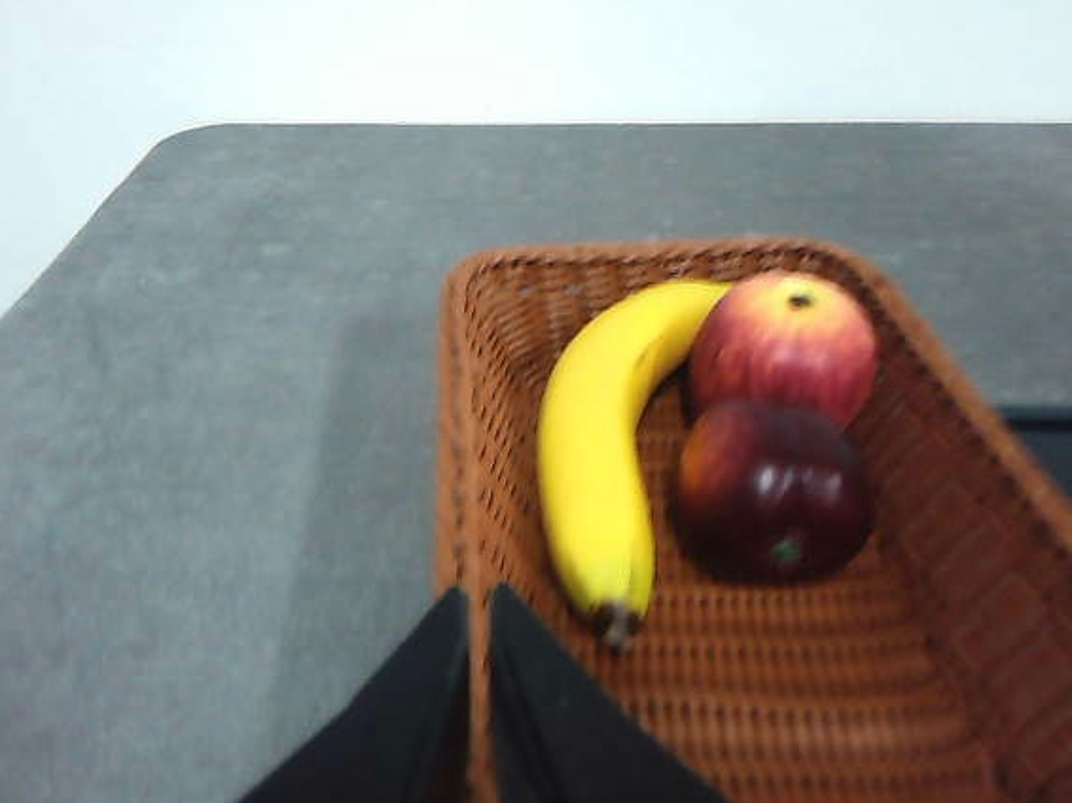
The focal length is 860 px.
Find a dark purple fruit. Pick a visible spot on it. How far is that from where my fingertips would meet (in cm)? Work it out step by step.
Where the fingertips would meet: at (486, 610), depth ~ 12.3 cm
Dark purple fruit: at (773, 491), depth ~ 28.0 cm
Ahead = object depth - fingertip depth = 28.0 - 12.3 = 15.7 cm
Right of the fingertips ~ 9.4 cm
Down from the fingertips ~ -0.1 cm
Distance = sqrt(ahead**2 + right**2 + down**2) = sqrt(15.7**2 + 9.4**2 + (-0.1)**2) = 18.3 cm
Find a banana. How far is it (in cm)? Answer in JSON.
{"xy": [591, 461], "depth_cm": 30.4}
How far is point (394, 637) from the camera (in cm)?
30.3
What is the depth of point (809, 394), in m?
0.321
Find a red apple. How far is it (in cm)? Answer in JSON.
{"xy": [785, 341], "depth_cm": 32.3}
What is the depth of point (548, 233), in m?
0.558
